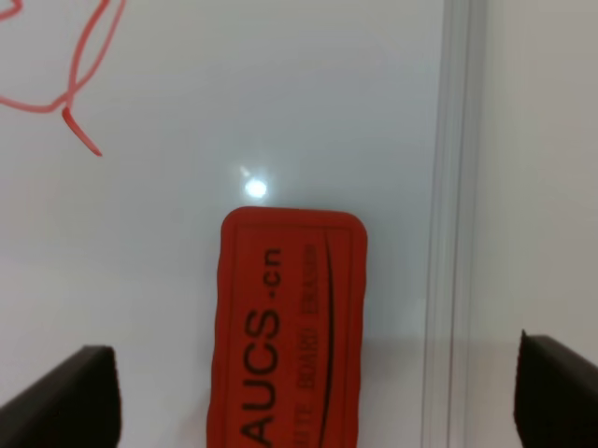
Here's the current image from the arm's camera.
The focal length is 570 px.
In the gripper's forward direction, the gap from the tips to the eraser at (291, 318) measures 9.2 centimetres.
